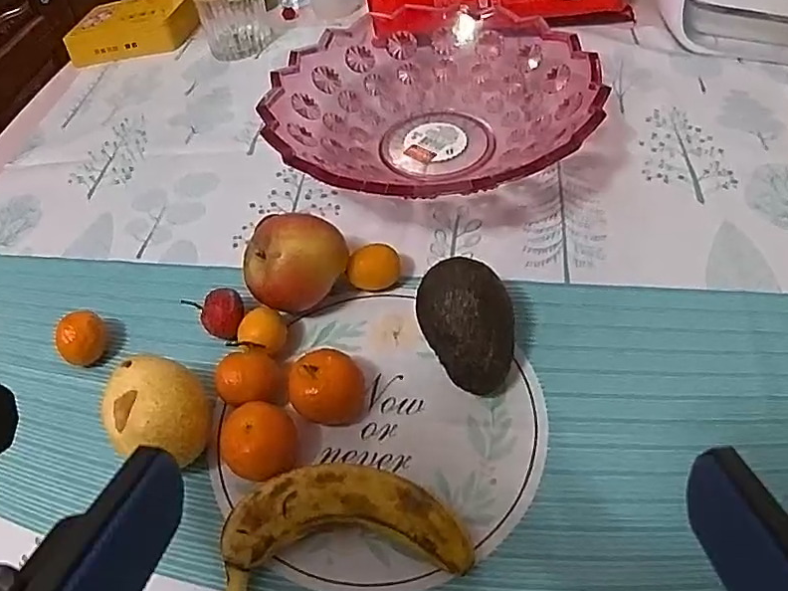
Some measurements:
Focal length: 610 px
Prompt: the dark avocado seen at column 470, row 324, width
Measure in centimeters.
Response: 5.4 cm

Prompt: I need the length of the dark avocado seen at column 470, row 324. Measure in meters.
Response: 0.082 m

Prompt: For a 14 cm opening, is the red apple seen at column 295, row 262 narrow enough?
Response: yes

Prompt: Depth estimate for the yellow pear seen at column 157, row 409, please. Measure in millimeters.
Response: 307 mm

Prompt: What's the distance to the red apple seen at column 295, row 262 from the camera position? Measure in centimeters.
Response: 36.6 cm

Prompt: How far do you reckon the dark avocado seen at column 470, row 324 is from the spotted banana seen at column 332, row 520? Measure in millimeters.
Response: 132 mm

